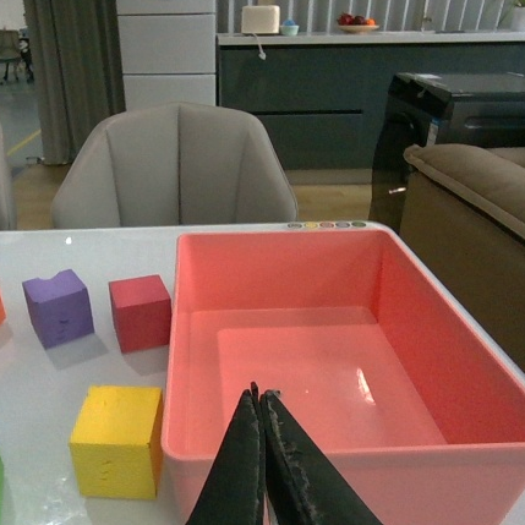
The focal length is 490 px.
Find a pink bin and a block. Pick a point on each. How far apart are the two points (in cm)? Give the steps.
Pink bin: at (334, 318), depth ≈ 59.1 cm
Block: at (116, 435), depth ≈ 35.5 cm
Difference in the image plane ≈ 23.5 cm
Depth difference = 59.1 - 35.5 = 23.6 cm
Distance = √(difference in the image plane² + depth difference²) = √(23.5² + 23.6²) = 33.3 cm
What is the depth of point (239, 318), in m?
0.597
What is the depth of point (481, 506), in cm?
32.6
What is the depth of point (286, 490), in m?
0.074
